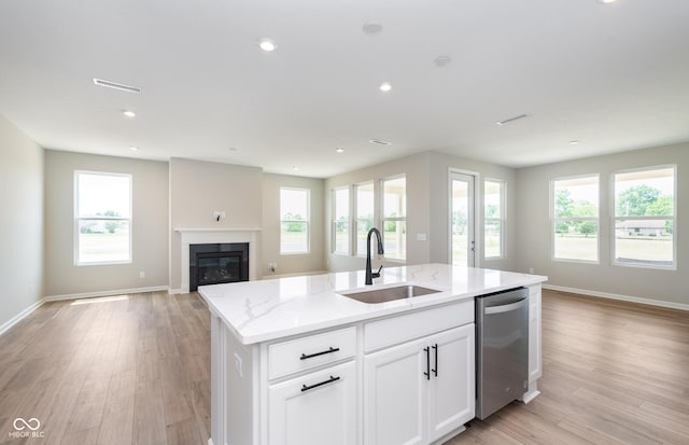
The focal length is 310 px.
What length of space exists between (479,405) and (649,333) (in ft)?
10.9

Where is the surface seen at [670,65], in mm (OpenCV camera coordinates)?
(2661, -1284, 2568)

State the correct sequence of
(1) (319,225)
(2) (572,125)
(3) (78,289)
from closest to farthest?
(2) (572,125) < (3) (78,289) < (1) (319,225)

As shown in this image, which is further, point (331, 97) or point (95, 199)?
point (95, 199)

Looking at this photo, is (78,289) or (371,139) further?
(78,289)

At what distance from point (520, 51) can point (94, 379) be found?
172 inches

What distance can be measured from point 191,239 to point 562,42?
628cm

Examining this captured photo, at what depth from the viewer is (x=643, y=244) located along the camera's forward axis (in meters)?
5.33

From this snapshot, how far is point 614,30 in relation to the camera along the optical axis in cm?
212

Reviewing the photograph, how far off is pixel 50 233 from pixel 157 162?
2166mm

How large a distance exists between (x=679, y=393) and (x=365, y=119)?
377cm

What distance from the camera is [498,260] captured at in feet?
22.1

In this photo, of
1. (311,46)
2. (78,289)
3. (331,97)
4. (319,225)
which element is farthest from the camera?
(319,225)

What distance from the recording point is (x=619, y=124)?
4.04 metres

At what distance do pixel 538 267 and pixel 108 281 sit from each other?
871 centimetres

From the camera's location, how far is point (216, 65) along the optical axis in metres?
2.57

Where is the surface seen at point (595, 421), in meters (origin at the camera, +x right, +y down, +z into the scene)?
(1.68, 1.33, 2.10)

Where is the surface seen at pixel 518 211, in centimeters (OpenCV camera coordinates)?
(391, -24, 707)

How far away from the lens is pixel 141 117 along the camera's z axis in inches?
151

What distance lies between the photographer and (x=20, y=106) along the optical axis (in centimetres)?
349

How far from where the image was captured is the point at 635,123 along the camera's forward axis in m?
4.00

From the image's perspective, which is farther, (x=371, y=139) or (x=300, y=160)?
(x=300, y=160)

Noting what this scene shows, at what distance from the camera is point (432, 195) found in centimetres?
550
